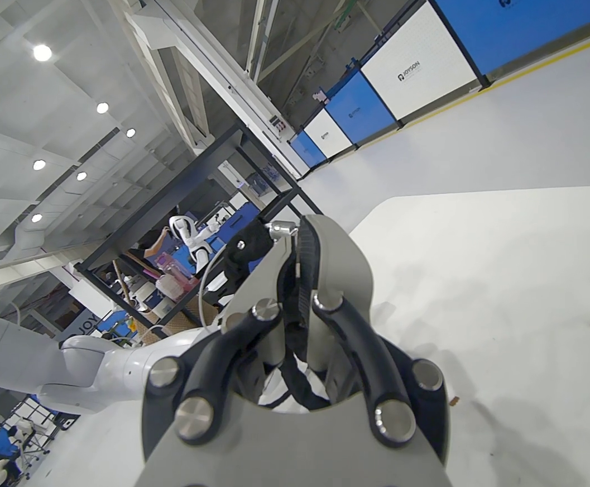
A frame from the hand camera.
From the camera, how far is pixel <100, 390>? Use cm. About 38.9 cm.
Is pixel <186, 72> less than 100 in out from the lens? No.
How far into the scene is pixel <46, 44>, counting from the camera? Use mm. About 3025 mm.
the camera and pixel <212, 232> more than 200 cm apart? Yes.
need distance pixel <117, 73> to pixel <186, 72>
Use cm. About 131.3 cm.
